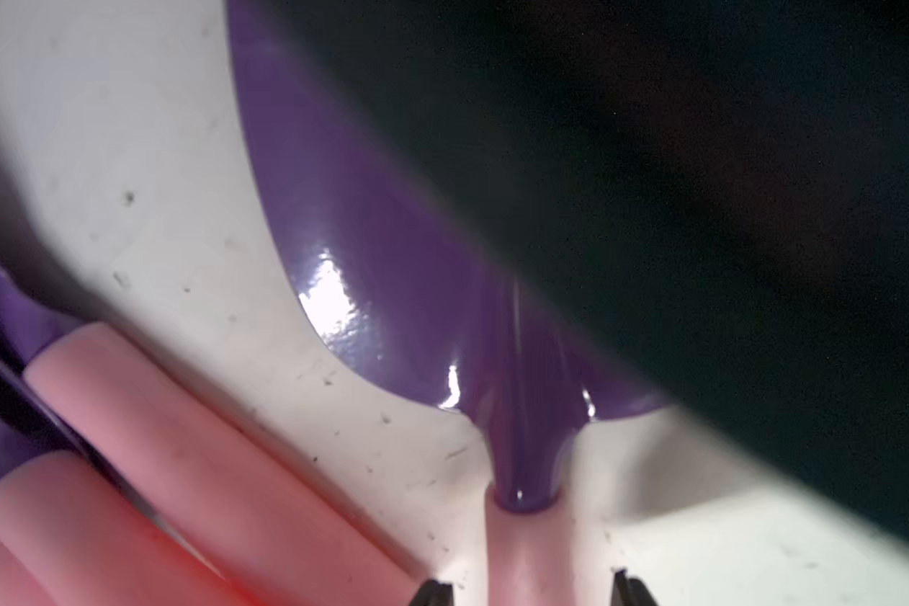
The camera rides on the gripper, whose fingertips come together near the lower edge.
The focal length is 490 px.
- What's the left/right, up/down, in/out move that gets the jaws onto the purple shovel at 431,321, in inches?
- 0.7 inches left / 1.9 inches up / 0.7 inches forward.
